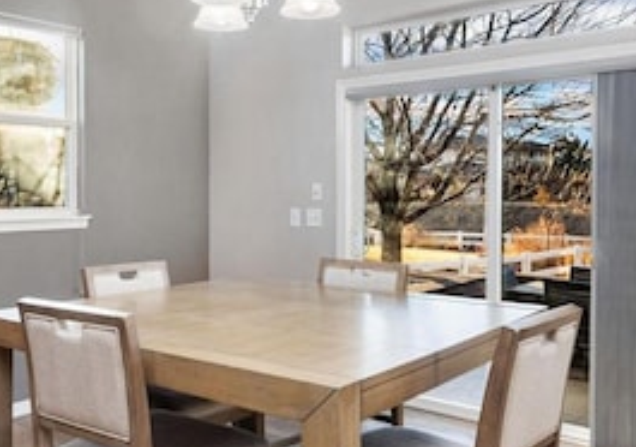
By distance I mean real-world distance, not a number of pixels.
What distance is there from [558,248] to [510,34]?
1099mm

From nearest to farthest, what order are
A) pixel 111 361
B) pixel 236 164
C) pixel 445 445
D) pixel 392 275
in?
pixel 111 361 → pixel 445 445 → pixel 392 275 → pixel 236 164

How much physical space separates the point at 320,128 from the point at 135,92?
3.82 ft

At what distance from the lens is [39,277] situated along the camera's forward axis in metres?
4.09

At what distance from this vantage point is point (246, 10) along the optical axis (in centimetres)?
261

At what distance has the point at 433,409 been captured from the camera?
4285mm

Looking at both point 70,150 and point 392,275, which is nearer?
point 392,275

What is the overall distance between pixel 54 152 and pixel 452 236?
7.52ft

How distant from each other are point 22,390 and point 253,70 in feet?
7.88

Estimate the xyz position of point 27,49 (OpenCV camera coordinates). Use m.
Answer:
(-1.62, -0.97, 4.07)

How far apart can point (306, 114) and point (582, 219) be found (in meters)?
1.65

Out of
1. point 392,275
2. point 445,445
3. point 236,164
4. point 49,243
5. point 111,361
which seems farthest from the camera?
point 236,164

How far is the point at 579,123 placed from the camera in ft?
12.8

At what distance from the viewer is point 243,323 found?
2.26m

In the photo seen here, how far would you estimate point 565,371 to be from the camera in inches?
78.4

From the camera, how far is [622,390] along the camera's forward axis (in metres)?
3.73

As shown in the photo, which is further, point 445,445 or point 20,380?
point 20,380

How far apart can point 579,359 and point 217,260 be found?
2.30 m

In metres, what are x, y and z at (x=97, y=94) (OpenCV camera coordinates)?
(-1.32, -0.76, 4.38)

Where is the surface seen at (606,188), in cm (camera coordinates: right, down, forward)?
(130, -16, 375)

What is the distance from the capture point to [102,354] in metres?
1.76

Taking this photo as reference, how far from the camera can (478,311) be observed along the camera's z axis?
2622mm
